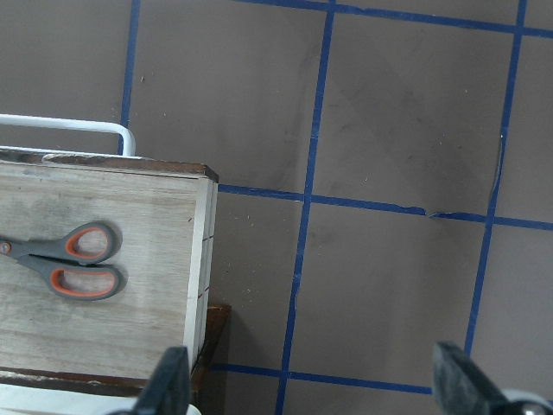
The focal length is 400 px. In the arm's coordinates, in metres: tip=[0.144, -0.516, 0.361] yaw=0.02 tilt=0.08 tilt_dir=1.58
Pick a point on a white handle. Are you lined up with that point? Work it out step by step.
White handle: at (6, 118)
Going straight down, the gripper lands at: (290, 247)
Gap right in the picture ≈ -0.264 m
Gap up in the picture ≈ 0.144 m
Picture right, in the arm's axes = (cos(yaw), sin(yaw)) = (cos(0.02), sin(0.02)) = (1.000, 0.020)
Picture up, in the arm's axes = (-sin(yaw), cos(yaw)) = (-0.020, 1.000)
Move = gap right × picture right + gap up × picture up = -0.264 × (1.000, 0.020) + 0.144 × (-0.020, 1.000) = (-0.267, 0.139) m
Goal = tip + move = (0.144, -0.516) + (-0.267, 0.139) = (-0.123, -0.377) m
Distance to move = √((-0.267)² + 0.139²) = 0.301 m
Lined up (within 0.02 m)? 0.301 ≥ 0.02, so no
